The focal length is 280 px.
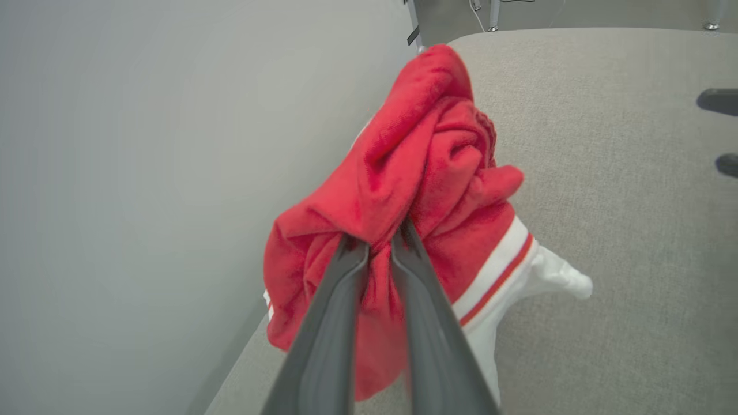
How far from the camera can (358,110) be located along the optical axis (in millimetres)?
650

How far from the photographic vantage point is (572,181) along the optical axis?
0.292 m

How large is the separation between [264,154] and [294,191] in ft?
0.350

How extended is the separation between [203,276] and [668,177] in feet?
2.086

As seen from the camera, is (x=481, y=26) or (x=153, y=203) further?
(x=481, y=26)

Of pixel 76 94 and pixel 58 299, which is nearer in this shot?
pixel 76 94

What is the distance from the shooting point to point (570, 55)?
1.347 ft

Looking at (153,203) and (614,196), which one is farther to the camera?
(153,203)

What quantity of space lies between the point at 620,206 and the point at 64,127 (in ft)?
1.883

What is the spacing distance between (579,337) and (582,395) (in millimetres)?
41

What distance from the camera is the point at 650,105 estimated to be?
1.048 feet

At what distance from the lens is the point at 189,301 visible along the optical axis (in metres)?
0.456

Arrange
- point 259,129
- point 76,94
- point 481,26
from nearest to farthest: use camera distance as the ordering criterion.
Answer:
point 76,94 < point 259,129 < point 481,26

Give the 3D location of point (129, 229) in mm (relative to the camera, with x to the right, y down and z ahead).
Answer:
(-321, 42, 367)

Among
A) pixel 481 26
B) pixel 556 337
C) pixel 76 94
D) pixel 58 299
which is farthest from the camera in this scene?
pixel 481 26

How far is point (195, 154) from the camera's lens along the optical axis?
0.402 meters

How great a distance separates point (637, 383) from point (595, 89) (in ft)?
1.110

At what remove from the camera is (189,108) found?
0.375 metres

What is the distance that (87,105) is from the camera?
0.292m

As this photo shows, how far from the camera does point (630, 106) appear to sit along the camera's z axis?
326mm

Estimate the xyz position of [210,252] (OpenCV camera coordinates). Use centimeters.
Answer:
(-26.8, 9.2, 47.2)

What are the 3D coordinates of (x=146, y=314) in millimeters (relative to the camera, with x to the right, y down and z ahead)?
(-326, 171, 399)

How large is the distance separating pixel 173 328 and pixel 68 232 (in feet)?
0.674
